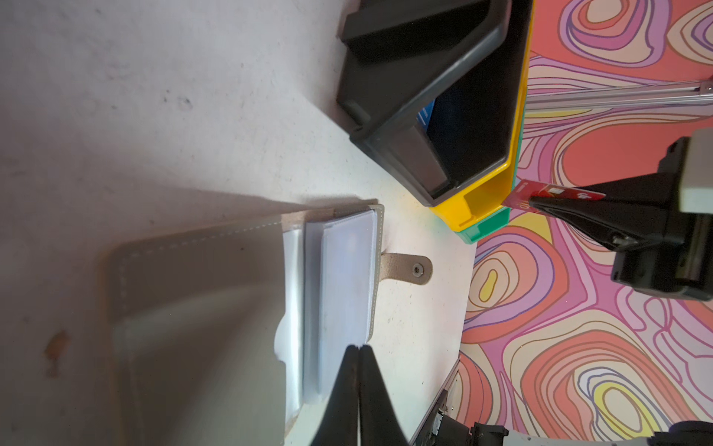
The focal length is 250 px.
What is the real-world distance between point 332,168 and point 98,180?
9.1cm

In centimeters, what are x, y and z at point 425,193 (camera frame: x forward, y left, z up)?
(17.9, -4.8, 1.8)

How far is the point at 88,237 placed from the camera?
62 millimetres

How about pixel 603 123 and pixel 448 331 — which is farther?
pixel 603 123

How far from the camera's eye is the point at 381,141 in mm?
110

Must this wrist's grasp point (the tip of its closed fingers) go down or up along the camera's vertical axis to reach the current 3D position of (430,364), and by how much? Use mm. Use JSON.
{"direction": "down", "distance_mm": 184}

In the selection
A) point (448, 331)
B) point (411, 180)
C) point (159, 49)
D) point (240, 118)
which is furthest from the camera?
point (448, 331)

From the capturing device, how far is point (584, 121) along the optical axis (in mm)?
691

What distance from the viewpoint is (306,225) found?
119 mm

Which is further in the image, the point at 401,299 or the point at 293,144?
the point at 401,299

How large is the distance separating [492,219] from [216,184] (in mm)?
400

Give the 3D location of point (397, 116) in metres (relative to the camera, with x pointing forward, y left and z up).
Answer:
(0.102, -0.016, 0.039)

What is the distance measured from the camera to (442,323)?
467mm

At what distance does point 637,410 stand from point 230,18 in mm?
953

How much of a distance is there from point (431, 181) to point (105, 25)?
6.33 inches

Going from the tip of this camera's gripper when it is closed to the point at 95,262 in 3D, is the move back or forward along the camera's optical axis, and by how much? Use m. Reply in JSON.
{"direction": "back", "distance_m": 0.031}

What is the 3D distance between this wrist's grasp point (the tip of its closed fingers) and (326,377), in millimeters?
62

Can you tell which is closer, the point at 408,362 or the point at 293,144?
the point at 293,144

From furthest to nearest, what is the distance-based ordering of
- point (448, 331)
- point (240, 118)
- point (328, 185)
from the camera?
point (448, 331) → point (328, 185) → point (240, 118)

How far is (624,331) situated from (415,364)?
60.7 centimetres

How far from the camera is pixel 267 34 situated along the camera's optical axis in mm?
92

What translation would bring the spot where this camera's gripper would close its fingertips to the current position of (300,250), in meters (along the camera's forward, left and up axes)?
(0.025, 0.027, 0.037)

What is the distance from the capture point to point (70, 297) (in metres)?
0.061

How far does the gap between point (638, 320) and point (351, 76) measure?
2.792 feet

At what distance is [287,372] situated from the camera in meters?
0.123

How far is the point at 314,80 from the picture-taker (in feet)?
0.377

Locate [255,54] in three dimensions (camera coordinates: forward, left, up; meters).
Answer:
(0.089, 0.037, 0.055)
